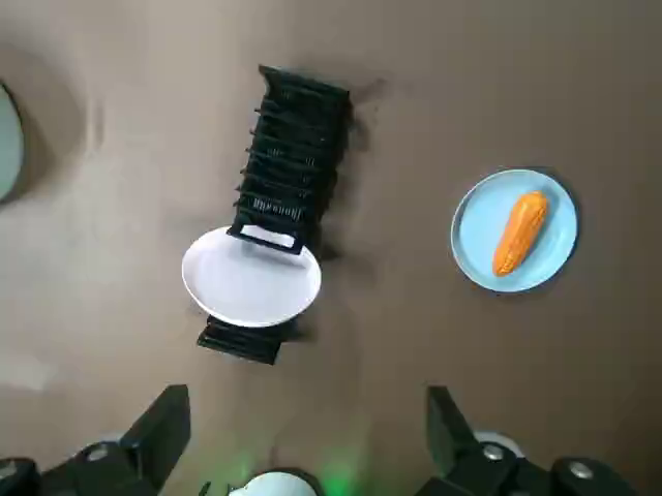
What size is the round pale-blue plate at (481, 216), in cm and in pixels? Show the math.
Actual size ≈ 18.4 cm
Edges: (451, 230), (576, 230)
Apparent size = 576 - 451 = 125 px
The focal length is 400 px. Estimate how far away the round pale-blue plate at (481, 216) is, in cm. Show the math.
Depth = focal length · actual size / apparent size = 400 · 18.4 / 125 = 58.9 cm
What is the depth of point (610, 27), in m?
0.546
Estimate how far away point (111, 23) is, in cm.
56.8
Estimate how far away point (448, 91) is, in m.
0.572
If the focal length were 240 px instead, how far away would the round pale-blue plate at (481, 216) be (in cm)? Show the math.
Depth = focal length · actual size / apparent size = 240 · 18.4 / 125 = 35.3 cm
